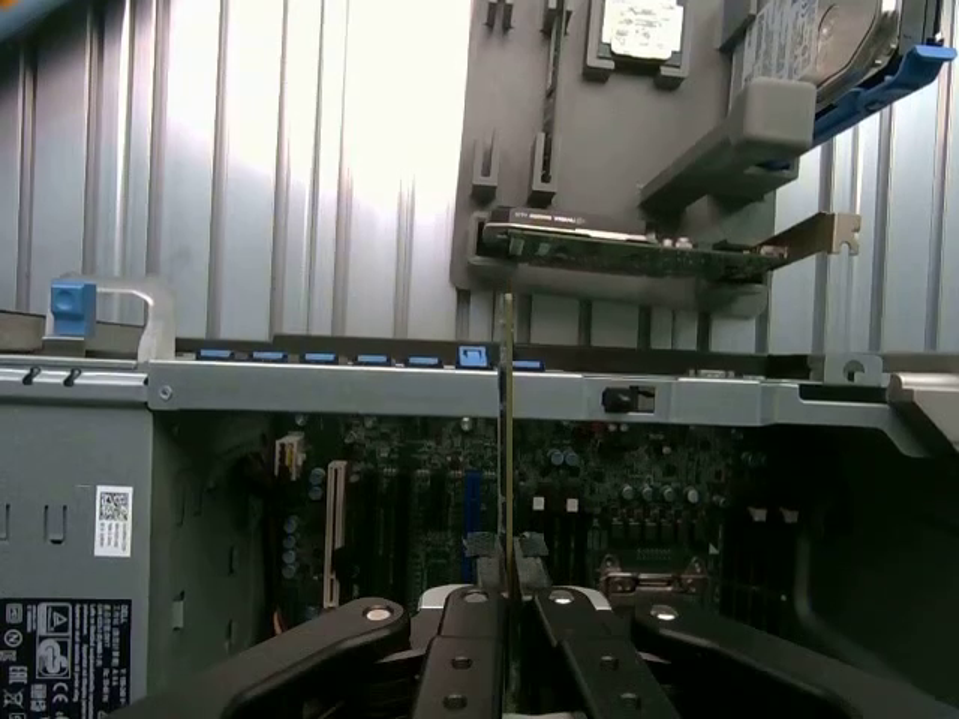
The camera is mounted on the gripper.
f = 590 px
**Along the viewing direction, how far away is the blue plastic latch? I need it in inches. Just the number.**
8.4

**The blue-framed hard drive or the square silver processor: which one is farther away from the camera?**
square silver processor

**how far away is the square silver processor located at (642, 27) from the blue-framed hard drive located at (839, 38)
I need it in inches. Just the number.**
5.2

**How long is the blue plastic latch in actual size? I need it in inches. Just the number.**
0.8

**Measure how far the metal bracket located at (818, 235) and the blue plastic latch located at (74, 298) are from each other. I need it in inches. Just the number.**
12.5

